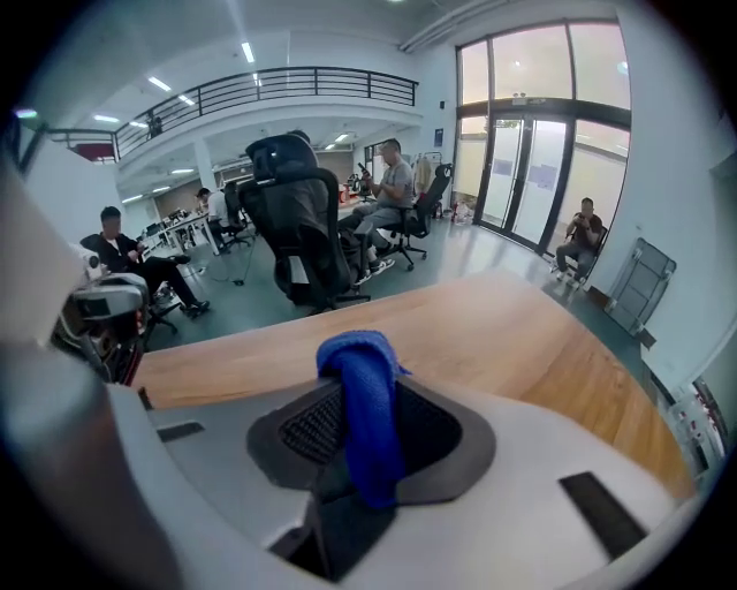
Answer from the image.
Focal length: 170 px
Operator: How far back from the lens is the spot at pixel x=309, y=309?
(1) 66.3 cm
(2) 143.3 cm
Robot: 2
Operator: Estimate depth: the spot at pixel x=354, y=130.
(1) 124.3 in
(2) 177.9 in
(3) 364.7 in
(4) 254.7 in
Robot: 2
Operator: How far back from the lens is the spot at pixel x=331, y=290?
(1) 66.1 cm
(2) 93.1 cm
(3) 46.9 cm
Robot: 2
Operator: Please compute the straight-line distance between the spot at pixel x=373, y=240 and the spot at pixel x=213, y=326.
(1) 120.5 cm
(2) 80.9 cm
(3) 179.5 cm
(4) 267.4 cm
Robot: 3
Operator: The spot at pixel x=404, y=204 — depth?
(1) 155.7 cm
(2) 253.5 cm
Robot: 1
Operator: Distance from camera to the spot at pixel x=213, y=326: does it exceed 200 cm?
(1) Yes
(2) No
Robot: 2
